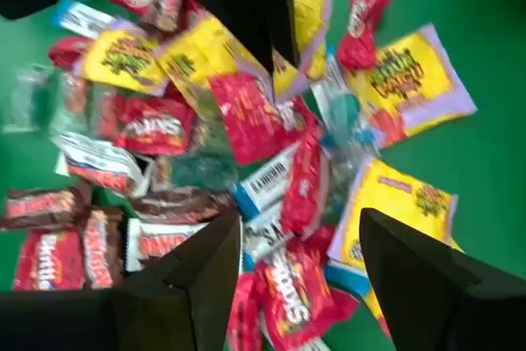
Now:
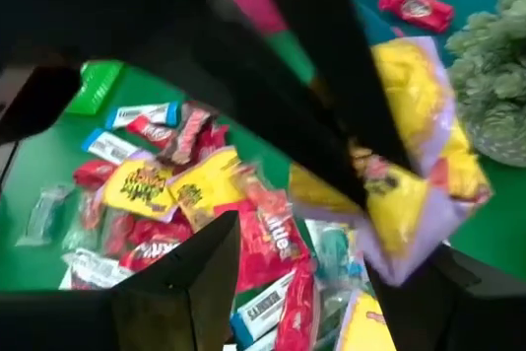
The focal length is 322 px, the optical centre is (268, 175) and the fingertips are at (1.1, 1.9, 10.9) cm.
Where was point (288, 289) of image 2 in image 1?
[293, 157]
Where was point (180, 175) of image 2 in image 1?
[168, 45]
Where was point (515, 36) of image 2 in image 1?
out of view
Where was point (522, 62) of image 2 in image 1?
out of view
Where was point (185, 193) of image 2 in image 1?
[175, 65]
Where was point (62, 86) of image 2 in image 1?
out of view
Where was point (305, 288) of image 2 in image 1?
[312, 156]
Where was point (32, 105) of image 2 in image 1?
out of view
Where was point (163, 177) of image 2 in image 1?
[148, 48]
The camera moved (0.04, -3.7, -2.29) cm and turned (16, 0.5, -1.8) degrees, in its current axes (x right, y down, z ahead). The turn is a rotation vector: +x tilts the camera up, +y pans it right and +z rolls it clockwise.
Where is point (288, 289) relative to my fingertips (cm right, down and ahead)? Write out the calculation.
Same point in image 1: (293, 157)
Lens distortion: small
Corrected for the turn = (293, 157) rotated by (-16, -0.5, 1.8) degrees = (290, 249)
Disparity in y = 249 - 289 = -40 px
Pixels from centre = 249 - 175 = 74 px
Depth = (focal length · move down - pixels from centre · move ahead) / disparity = (322 · (-3.7) - 74 · (-2.29)) / (-40) = (-1191.4 - (-169.46)) / (-40) = -1021.94 / (-40) = 25.5 cm
Right of the camera = (x - centre x) · depth / focal length = (288 - 268) · 25.5 / 322 = 1.6 cm
Down from the camera = (y - centre y) · depth / focal length = (289 - 175) · 25.5 / 322 = 9.0 cm
Offset = (right, down, depth) - fingertips = (1.6, 9.0, 25.5) - (1.1, 1.9, 10.9) = (0.5, 7.1, 14.6) cm
Between the fingers? no
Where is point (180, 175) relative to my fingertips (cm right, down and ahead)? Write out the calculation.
Same point in image 1: (168, 45)
Lens distortion: small
Corrected for the turn = (168, 45) rotated by (-16, -0.5, 1.8) degrees = (174, 138)
Disparity in y = 138 - 175 = -37 px
Pixels from centre = 138 - 175 = -37 px
Depth = (focal length · move down - pixels from centre · move ahead) / disparity = (322 · (-3.7) - (-37) · (-2.29)) / (-37) = (-1191.4 - 84.73) / (-37) = -1276.13 / (-37) = 34.5 cm
Right of the camera = (x - centre x) · depth / focal length = (180 - 268) · 34.5 / 322 = -9.4 cm
Down from the camera = (y - centre y) · depth / focal length = (175 - 175) · 34.5 / 322 = 0.0 cm
Offset = (right, down, depth) - fingertips = (-9.4, 0.0, 34.5) - (1.1, 1.9, 10.9) = (-10.5, -1.9, 23.6) cm
Between the fingers? no
